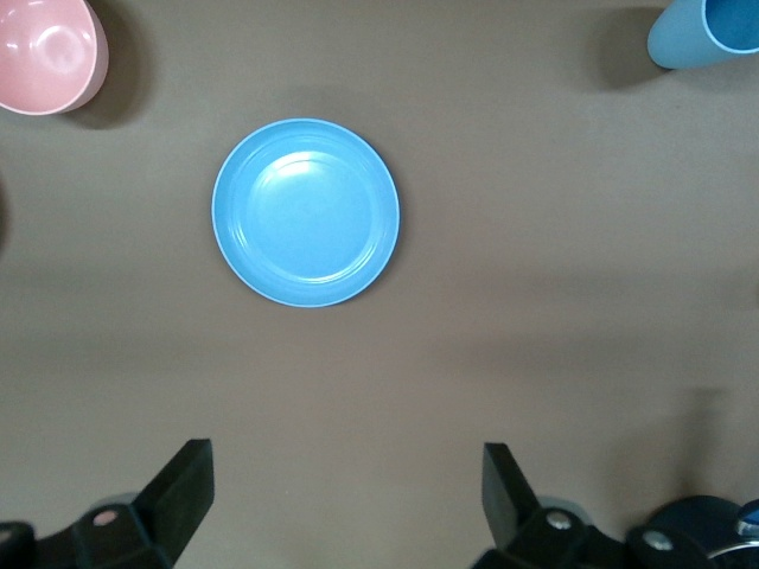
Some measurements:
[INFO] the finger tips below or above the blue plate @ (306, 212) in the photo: below
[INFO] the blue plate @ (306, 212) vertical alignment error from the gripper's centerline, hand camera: up: 10.0 cm
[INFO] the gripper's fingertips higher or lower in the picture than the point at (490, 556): higher
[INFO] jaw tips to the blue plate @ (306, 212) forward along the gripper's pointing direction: 35.3 cm
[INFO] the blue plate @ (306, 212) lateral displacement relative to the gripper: left: 6.9 cm
